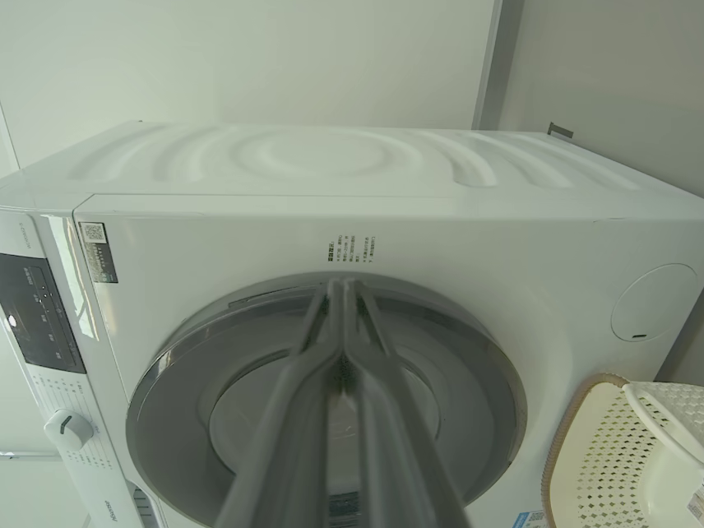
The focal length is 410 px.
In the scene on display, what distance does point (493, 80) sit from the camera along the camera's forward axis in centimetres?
86.9

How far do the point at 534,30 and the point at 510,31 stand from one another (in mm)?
77

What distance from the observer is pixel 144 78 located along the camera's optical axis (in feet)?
2.805

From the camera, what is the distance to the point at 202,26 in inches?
32.86

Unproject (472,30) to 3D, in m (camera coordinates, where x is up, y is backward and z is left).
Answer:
(0.525, -0.932, -0.269)

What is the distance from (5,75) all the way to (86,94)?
17.0 centimetres

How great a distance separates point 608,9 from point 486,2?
0.399m

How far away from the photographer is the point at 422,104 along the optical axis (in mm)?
974

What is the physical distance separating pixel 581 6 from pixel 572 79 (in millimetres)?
105

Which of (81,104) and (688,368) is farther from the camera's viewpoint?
(81,104)

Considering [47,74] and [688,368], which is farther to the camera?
[47,74]

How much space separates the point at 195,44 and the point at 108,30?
0.587ft

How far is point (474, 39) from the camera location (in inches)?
36.84

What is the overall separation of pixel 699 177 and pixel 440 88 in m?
0.624

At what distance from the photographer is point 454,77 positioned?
3.176 feet

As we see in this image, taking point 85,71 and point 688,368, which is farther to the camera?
point 85,71

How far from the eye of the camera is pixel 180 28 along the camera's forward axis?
2.718 feet

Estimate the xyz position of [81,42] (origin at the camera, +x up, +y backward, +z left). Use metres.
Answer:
(0.465, -0.810, 0.567)

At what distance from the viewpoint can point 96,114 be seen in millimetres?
867

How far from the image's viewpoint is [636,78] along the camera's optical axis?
1.781 ft

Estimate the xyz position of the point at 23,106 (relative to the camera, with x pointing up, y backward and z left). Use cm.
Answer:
(34.9, -83.5, 72.3)
